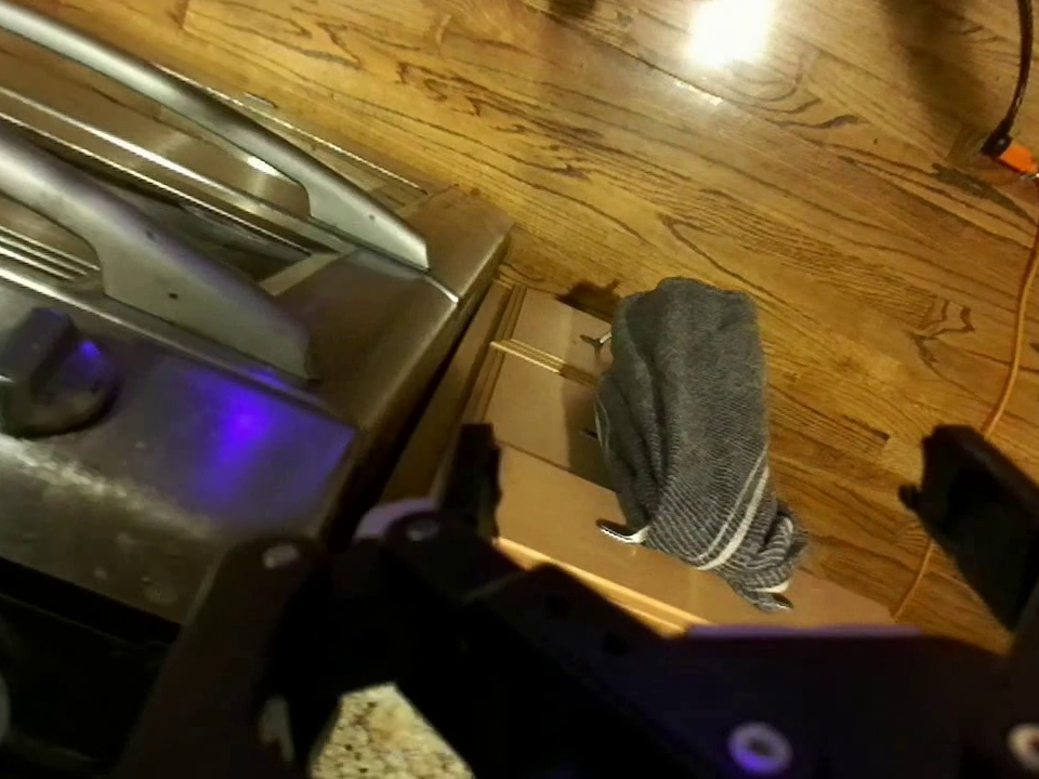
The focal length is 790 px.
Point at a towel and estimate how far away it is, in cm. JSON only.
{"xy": [685, 401], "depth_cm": 57.1}
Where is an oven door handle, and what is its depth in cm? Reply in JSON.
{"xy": [8, 163], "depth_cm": 35.7}
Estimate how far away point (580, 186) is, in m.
1.187
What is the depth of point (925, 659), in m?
0.092
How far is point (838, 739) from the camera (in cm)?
8.1
